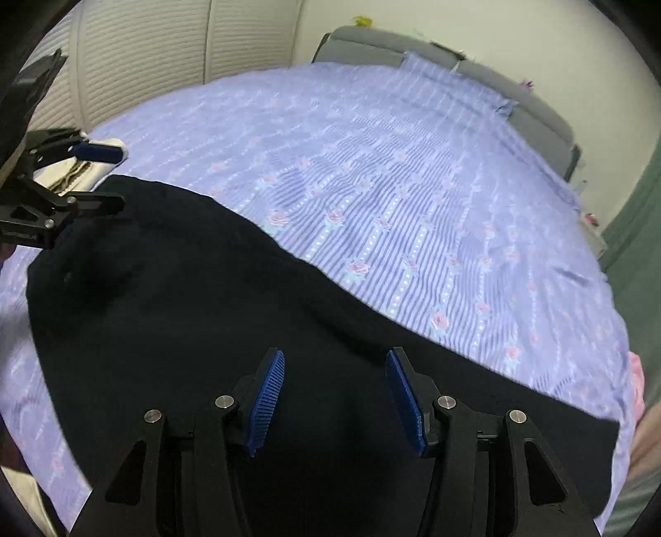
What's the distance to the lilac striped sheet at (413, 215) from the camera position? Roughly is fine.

33 centimetres

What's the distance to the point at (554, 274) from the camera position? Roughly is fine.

34 centimetres

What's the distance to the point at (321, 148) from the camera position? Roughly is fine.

39 centimetres

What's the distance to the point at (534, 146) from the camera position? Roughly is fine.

94 centimetres

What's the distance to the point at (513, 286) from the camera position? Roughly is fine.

30 centimetres

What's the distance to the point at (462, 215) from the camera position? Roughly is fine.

36 centimetres

